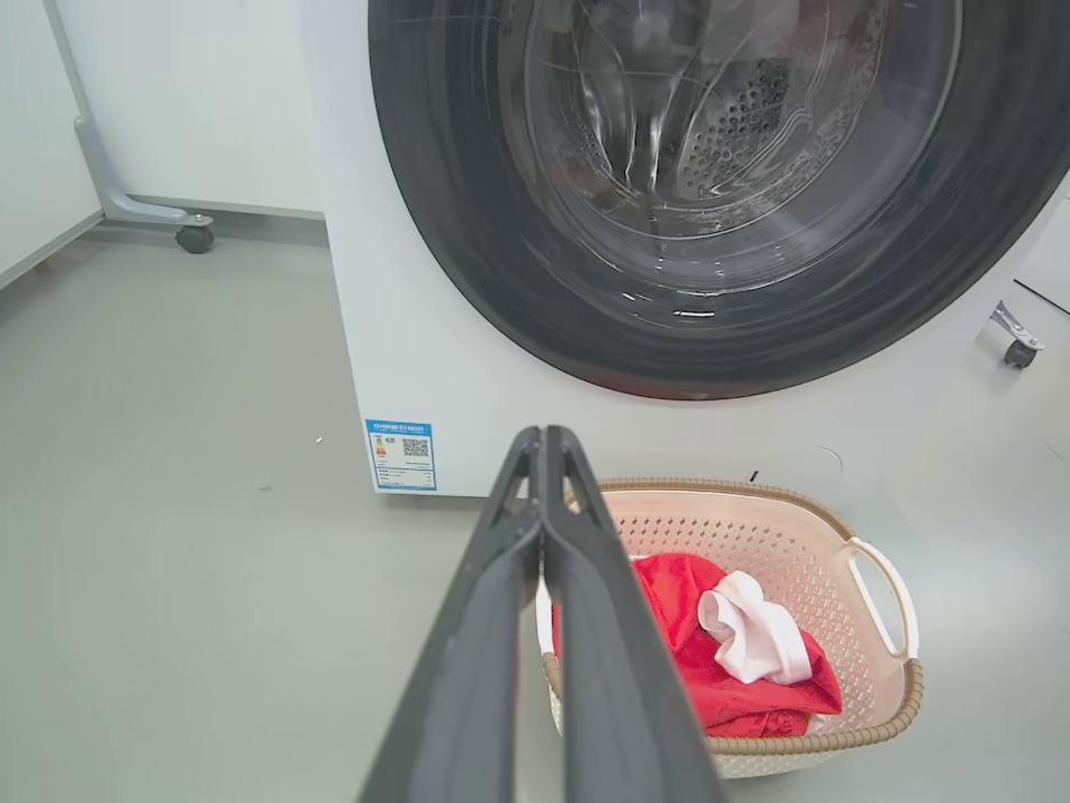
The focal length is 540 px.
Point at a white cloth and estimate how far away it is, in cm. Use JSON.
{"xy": [762, 650], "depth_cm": 45.9}
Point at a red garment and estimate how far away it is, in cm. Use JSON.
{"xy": [762, 709], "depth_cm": 42.9}
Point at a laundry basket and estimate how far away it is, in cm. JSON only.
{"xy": [757, 528], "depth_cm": 54.4}
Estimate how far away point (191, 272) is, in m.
1.049
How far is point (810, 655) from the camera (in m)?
0.448
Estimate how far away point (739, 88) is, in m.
0.405
